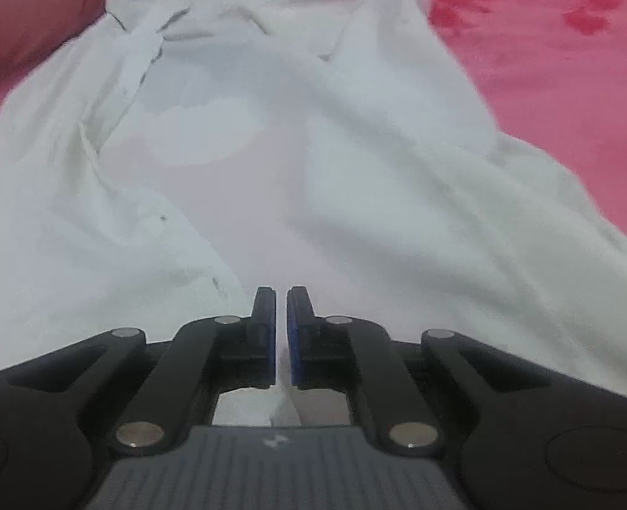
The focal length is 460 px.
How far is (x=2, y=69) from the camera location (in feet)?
1.487

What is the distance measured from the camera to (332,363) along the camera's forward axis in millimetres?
95

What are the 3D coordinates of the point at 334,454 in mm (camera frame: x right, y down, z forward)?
(3, 27, 59)

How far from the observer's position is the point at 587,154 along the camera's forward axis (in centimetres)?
23.4

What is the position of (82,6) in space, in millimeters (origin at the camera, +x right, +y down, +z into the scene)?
(-288, -308, 467)

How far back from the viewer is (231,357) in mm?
93

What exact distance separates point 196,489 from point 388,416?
0.098 feet

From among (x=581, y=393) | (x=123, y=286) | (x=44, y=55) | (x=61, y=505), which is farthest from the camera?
(x=44, y=55)

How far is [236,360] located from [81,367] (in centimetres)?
3.1

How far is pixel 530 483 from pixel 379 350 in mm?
41

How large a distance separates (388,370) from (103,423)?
5.0 cm

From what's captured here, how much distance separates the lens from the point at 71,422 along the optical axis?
0.058m

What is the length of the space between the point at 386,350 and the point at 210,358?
3.3 centimetres

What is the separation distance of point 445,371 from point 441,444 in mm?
21

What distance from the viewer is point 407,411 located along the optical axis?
0.067 metres

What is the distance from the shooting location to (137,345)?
8.5 centimetres

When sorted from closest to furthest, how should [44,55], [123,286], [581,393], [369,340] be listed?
[581,393]
[369,340]
[123,286]
[44,55]

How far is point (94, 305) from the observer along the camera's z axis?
0.762ft

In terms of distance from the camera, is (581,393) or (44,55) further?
(44,55)

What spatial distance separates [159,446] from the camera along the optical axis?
5.8cm

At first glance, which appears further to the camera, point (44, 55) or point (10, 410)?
point (44, 55)

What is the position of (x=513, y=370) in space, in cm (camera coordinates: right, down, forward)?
(3.7, 2.2, 7.8)

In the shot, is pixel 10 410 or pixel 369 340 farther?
pixel 369 340
